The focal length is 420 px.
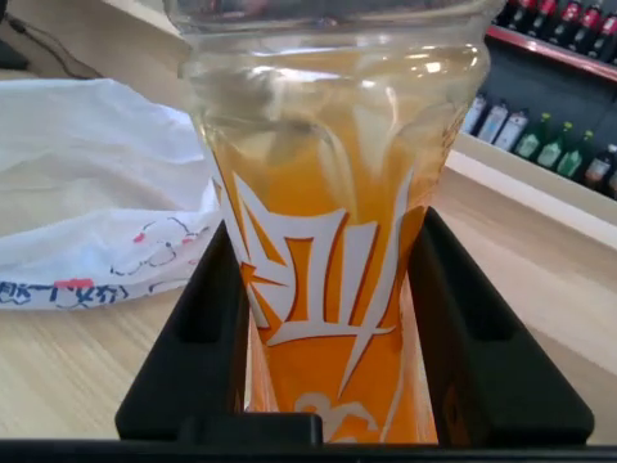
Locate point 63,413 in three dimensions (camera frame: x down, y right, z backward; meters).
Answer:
(0.111, -0.150, -0.252)

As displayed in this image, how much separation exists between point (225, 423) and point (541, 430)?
48 mm

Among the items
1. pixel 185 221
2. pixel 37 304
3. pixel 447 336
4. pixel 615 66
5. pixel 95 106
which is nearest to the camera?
pixel 447 336

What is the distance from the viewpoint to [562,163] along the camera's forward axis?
1.800 metres

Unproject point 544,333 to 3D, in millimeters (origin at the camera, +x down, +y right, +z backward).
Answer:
(127, 291, -525)

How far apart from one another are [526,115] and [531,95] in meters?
0.081

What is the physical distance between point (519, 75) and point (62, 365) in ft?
6.626

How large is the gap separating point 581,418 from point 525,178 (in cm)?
41.8

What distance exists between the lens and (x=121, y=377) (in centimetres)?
28.4

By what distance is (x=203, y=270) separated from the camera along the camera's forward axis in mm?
94

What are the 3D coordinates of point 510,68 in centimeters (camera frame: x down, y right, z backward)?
(-70.0, 87.0, -182.2)

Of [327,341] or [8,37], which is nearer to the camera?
[327,341]

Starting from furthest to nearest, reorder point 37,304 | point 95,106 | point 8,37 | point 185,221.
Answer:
point 8,37
point 95,106
point 185,221
point 37,304

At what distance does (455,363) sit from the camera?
0.265 ft

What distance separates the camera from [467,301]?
0.293 ft

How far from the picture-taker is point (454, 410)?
80 mm

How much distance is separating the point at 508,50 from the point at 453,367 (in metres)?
2.070

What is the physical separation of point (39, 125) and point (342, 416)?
1.537 ft

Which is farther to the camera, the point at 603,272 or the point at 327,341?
the point at 603,272

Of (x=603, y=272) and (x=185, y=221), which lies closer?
(x=185, y=221)

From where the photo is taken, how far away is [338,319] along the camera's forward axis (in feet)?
0.323

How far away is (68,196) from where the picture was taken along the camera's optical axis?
1.392ft

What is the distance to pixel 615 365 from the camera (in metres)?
0.494
